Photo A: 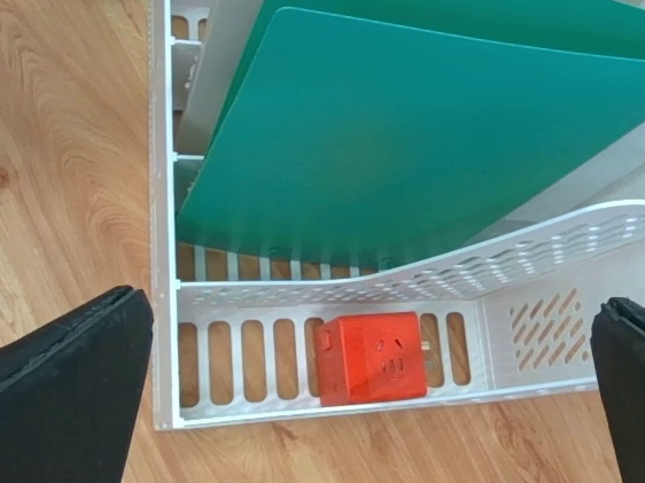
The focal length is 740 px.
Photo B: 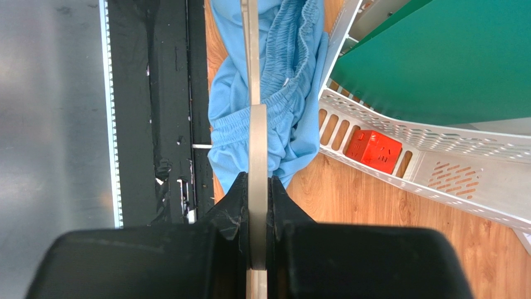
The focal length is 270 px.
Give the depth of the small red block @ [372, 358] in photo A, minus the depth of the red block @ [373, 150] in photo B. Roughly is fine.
70 mm.
